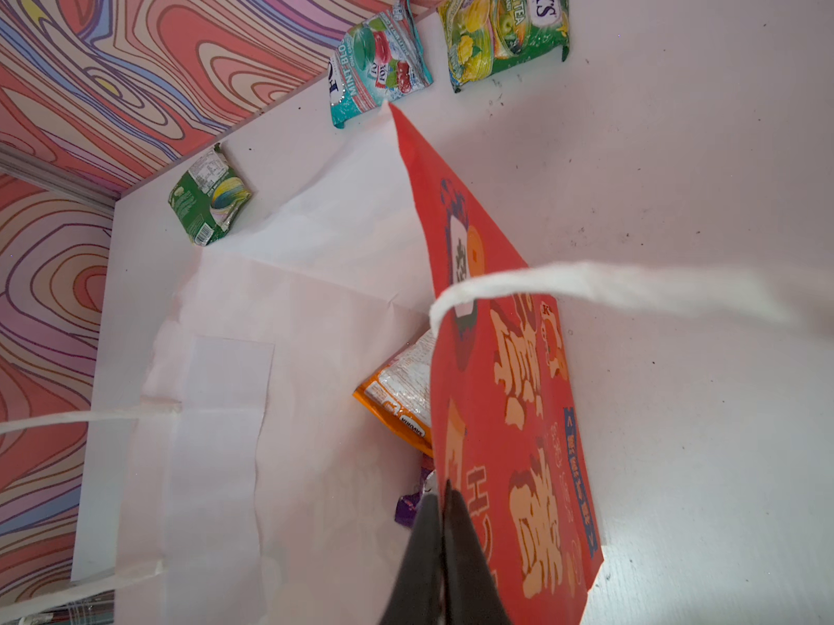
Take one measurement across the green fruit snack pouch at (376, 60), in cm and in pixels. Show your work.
Real size ≈ 13.5 cm
Edges: (328, 84), (419, 40)
Apparent size = sqrt((419 - 328)^2 + (84 - 40)^2) = 101 px
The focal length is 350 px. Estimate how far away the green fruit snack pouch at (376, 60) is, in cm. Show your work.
Distance from the camera = focal length * real size / apparent size = 350 * 13.5 / 101 = 46.8 cm
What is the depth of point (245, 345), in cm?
19.6
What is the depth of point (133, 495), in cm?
16.8
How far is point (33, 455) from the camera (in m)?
0.600
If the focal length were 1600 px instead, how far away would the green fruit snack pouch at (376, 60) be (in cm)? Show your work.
Distance from the camera = focal length * real size / apparent size = 1600 * 13.5 / 101 = 213.9 cm
